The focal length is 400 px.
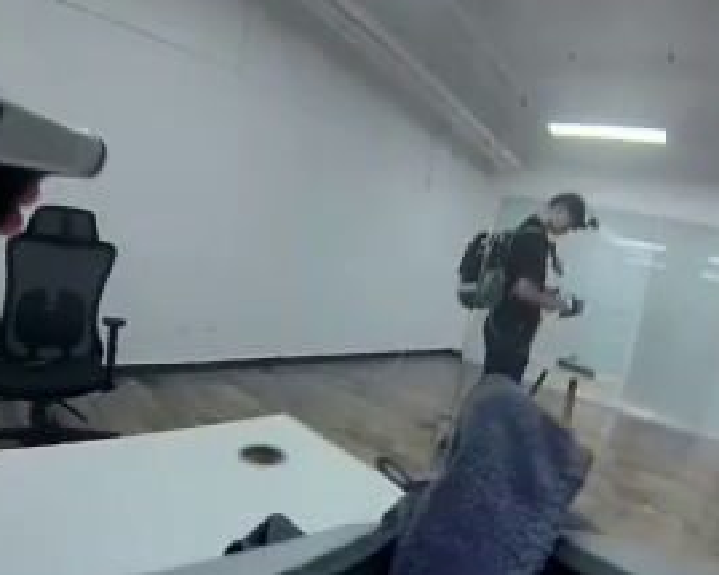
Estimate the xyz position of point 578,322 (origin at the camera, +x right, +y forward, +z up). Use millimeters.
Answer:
(2467, 4124, -363)

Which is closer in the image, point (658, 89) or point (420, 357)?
point (658, 89)

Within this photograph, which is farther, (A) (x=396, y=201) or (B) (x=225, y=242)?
(A) (x=396, y=201)

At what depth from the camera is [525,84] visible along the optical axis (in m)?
3.924

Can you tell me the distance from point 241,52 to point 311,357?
245.8cm

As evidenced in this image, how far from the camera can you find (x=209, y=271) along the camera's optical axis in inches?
113.50

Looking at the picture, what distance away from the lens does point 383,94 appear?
3.643 meters

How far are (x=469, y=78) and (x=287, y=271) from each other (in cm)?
275.5

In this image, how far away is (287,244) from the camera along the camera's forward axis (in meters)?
3.293

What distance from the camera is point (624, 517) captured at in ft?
5.223

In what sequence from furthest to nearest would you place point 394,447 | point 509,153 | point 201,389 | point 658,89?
point 509,153 > point 658,89 > point 201,389 > point 394,447

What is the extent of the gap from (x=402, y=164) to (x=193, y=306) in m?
2.344

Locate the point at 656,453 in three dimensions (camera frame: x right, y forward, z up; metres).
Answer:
(2.353, 2.514, -1.330)

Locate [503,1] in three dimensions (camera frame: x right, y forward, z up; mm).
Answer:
(1150, 3144, 2621)

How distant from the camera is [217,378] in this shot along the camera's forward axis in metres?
2.869

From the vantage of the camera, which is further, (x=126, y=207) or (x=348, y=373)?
(x=348, y=373)

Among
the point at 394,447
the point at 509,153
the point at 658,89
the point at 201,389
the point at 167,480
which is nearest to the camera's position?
the point at 167,480

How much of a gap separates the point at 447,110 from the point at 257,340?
2.686m

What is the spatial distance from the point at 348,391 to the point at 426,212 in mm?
2204

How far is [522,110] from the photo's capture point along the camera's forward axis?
14.855 feet

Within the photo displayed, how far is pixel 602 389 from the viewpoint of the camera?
385.7cm

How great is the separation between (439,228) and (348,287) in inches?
56.14

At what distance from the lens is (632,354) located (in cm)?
368.9
